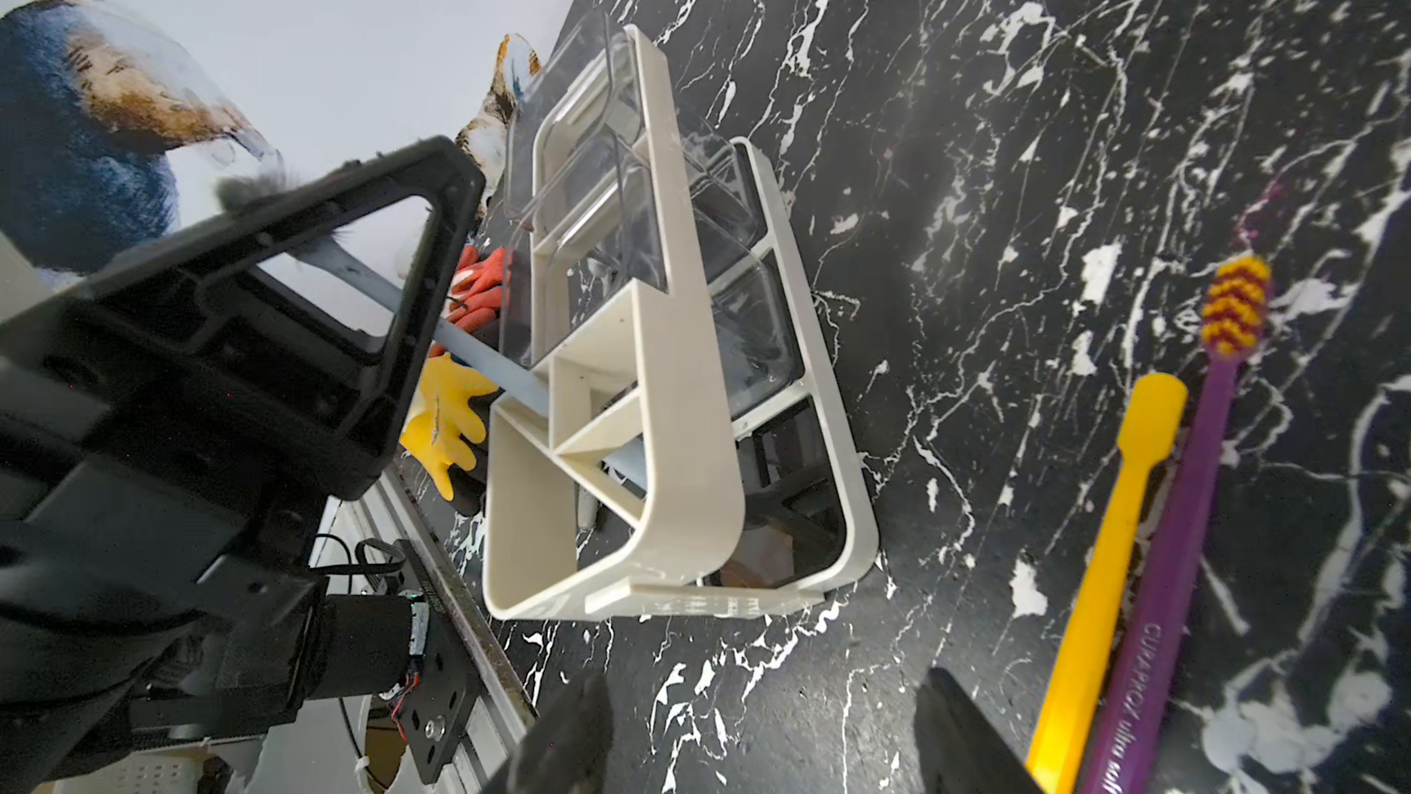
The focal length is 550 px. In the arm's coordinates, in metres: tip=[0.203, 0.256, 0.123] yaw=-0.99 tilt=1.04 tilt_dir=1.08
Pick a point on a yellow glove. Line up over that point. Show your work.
Yellow glove: at (444, 421)
Where the gripper would land: (989, 666)
Gap right in the image ~ -0.386 m
Gap up in the image ~ 0.148 m
Image right, in the arm's axes = (cos(yaw), sin(yaw)) = (cos(-0.99), sin(-0.99)) = (0.549, -0.836)
Image up, in the arm's axes = (-sin(yaw), cos(yaw)) = (0.836, 0.549)
Move = gap right * image right + gap up * image up = -0.386 * (0.549, -0.836) + 0.148 * (0.836, 0.549) = (-0.088, 0.404) m
Goal = tip + move = (0.203, 0.256) + (-0.088, 0.404) = (0.115, 0.660) m
Distance to move = sqrt((-0.088)**2 + 0.404**2) = 0.413 m
Lined up before the move (within 0.02 m)? 0.413 >= 0.02, so no
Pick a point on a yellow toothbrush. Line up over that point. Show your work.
Yellow toothbrush: at (1148, 431)
Where the gripper would land: (989, 666)
Gap right in the image ~ 0.059 m
Gap up in the image ~ 0.058 m
Image right, in the arm's axes = (cos(yaw), sin(yaw)) = (cos(-0.99), sin(-0.99)) = (0.549, -0.836)
Image up, in the arm's axes = (-sin(yaw), cos(yaw)) = (0.836, 0.549)
Move = gap right * image right + gap up * image up = 0.059 * (0.549, -0.836) + 0.058 * (0.836, 0.549) = (0.081, -0.017) m
Goal = tip + move = (0.203, 0.256) + (0.081, -0.017) = (0.284, 0.239) m
Distance to move = sqrt(0.081**2 + (-0.017)**2) = 0.083 m
Lined up before the move (within 0.02 m)? 0.083 >= 0.02, so no
